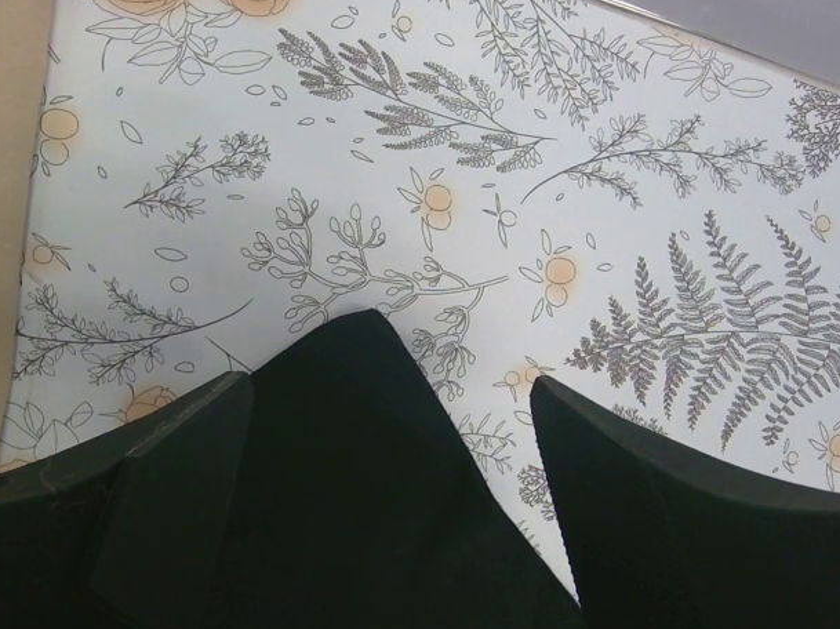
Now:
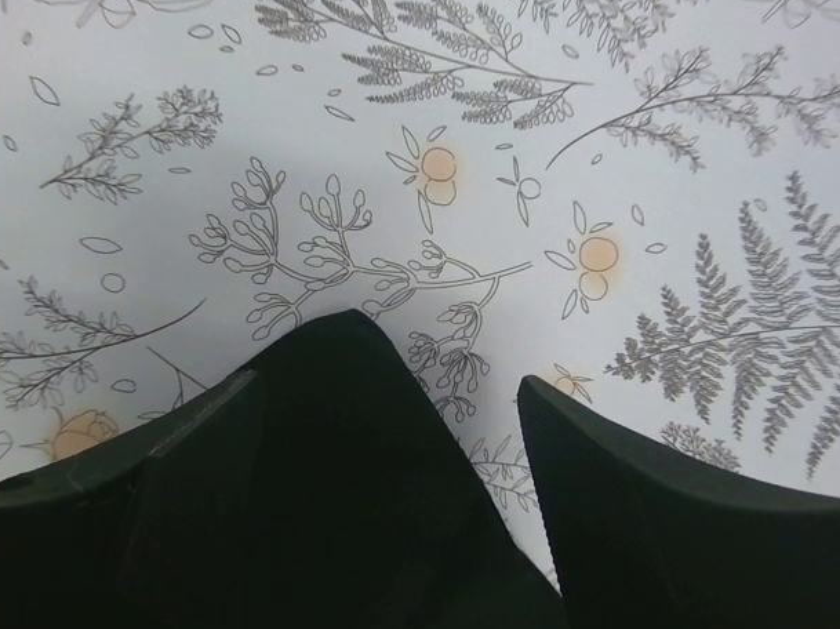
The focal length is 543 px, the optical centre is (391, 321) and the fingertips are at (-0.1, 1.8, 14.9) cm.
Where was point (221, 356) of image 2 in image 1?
[263, 345]
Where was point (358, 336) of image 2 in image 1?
[372, 331]
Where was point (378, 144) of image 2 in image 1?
[391, 181]
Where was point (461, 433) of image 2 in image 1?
[452, 410]
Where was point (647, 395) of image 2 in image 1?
[597, 382]
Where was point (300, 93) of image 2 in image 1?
[331, 139]
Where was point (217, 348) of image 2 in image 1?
[260, 338]
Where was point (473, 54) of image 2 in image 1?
[466, 113]
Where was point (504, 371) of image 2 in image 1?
[486, 361]
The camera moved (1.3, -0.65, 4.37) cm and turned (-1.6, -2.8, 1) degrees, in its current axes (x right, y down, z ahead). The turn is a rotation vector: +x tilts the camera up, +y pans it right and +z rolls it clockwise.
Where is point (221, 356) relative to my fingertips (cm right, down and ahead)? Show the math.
In image 1: (263, 345)
Lens distortion: small
Corrected for the turn = (263, 345) rotated by (1.6, 2.8, -1) degrees = (291, 332)
Disparity in x = 291 - 221 = 70 px
Pixels from centre = 291 - 391 = -100 px
Depth = (focal length * move right - pixels from centre * move ahead) / disparity = (543 * 1.3 - (-100) * 4.37) / 70 = (705.9 - (-437)) / 70 = 1142.9 / 70 = 16.3 cm
Right of the camera = (x - centre x) * depth / focal length = (221 - 391) * 16.3 / 543 = -5.1 cm
Down from the camera = (y - centre y) * depth / focal length = (356 - 321) * 16.3 / 543 = 1.1 cm
From the fingertips = (right, down, depth) - fingertips = (-5.1, 1.1, 16.3) - (-0.1, 1.8, 14.9) = (-5.0, -0.7, 1.4) cm
Between the fingers? no
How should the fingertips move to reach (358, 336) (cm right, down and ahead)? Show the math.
In image 1: (372, 331)
Lens distortion: small
Corrected for the turn = (372, 331) rotated by (1.6, 2.8, -1) degrees = (399, 316)
Disparity in x = 399 - 358 = 41 px
Pixels from centre = 399 - 391 = 8 px
Depth = (focal length * move right - pixels from centre * move ahead) / disparity = (543 * 1.3 - 8 * 4.37) / 41 = (705.9 - 34.96) / 41 = 670.94 / 41 = 16.4 cm
Right of the camera = (x - centre x) * depth / focal length = (358 - 391) * 16.4 / 543 = -1.0 cm
Down from the camera = (y - centre y) * depth / focal length = (336 - 321) * 16.4 / 543 = 0.5 cm
From the fingertips = (right, down, depth) - fingertips = (-1.0, 0.5, 16.4) - (-0.1, 1.8, 14.9) = (-0.9, -1.3, 1.5) cm
Between the fingers? no
